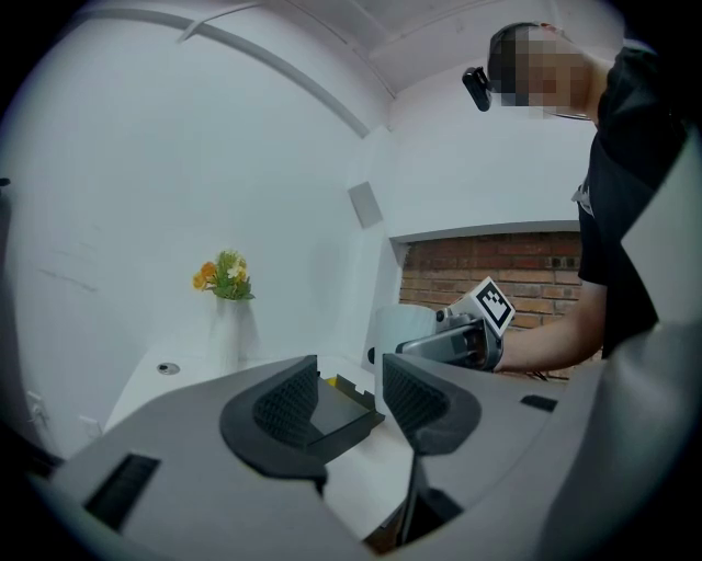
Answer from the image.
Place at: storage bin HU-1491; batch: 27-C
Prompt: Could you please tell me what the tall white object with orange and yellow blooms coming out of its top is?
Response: A vase of flowers

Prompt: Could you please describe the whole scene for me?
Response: A gripper with dark, textured jaws reaches toward a white table in a white-walled room, where a white vase of orange, yellow and white flowers and a dark open box can be seen. On the right, a person in a black T-shirt, whose face is blurred out, holds a device with a black-and-white square marker on it. Part of a brick wall shows behind the person.

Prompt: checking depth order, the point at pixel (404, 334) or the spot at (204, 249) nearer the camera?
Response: the point at pixel (404, 334)

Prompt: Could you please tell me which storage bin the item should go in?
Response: HU-1491

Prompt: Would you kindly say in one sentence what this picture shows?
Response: The picture shows a gripper's view of a white table by a white wall, with a person in dark clothing working at the right.

